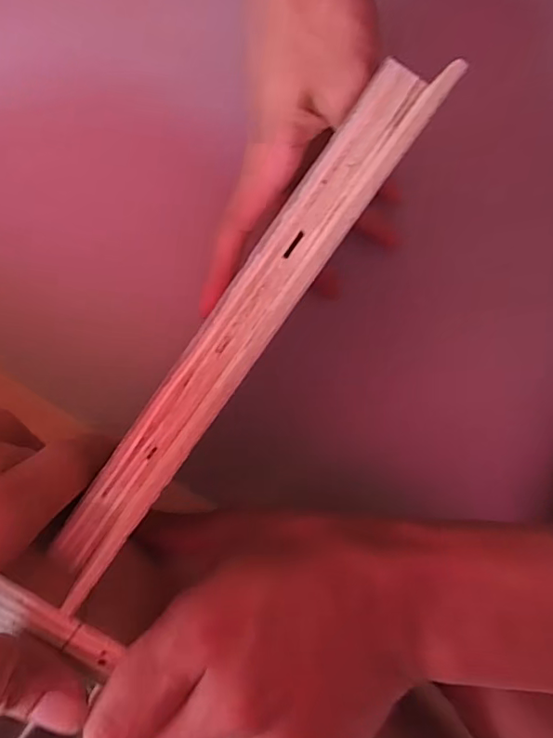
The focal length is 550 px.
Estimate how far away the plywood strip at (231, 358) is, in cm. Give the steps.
Opposite edges: (453, 63), (62, 607)
Real size: about 23.1 cm
Apparent size = sqrt((453 - 62)^2 + (607 - 63)^2) = 670 px
Distance = focal length * real size / apparent size = 550 * 23.1 / 670 = 19.0 cm
